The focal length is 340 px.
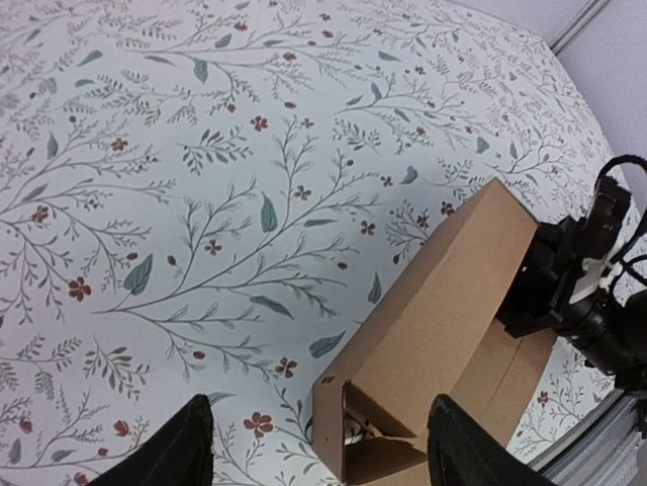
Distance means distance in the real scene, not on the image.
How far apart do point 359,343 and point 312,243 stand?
96 mm

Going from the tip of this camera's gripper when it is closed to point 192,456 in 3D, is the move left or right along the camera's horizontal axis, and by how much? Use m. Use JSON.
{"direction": "left", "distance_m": 0.034}

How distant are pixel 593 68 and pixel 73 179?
0.979 meters

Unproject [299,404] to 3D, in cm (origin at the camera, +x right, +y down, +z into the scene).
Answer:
(-1.5, 11.9, 22.7)

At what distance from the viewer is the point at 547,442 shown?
26.6cm

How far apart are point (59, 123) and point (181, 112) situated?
123 millimetres

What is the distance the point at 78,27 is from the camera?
0.287 metres

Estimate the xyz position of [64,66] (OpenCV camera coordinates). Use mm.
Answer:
(-273, -183, 266)

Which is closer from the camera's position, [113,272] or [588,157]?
[113,272]

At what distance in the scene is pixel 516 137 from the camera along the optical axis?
41.0cm

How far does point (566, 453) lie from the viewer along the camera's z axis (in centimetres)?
27.5

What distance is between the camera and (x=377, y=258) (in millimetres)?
285

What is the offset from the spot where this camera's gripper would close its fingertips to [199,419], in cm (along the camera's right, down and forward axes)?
(-3.3, -0.4, -1.2)

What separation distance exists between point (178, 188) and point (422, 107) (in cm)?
28.0

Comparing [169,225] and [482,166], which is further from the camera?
[482,166]

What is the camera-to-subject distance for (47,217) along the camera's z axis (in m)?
0.218

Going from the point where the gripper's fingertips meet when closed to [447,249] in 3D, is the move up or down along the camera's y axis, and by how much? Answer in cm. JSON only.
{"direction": "up", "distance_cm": 4.6}

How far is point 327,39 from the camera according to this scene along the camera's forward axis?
0.371 metres

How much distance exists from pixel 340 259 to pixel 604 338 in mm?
237

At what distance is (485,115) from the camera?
40.4 cm

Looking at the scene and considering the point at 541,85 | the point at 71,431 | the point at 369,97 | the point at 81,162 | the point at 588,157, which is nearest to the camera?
the point at 71,431

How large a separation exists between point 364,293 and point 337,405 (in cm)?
12.0

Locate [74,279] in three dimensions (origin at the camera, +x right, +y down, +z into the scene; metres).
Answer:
(-0.183, 0.031, 0.211)

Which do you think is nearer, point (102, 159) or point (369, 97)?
point (102, 159)

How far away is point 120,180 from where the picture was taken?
24.7cm

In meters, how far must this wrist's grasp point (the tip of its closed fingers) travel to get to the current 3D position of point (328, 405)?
0.099

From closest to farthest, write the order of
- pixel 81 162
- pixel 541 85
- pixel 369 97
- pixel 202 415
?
pixel 202 415, pixel 81 162, pixel 369 97, pixel 541 85
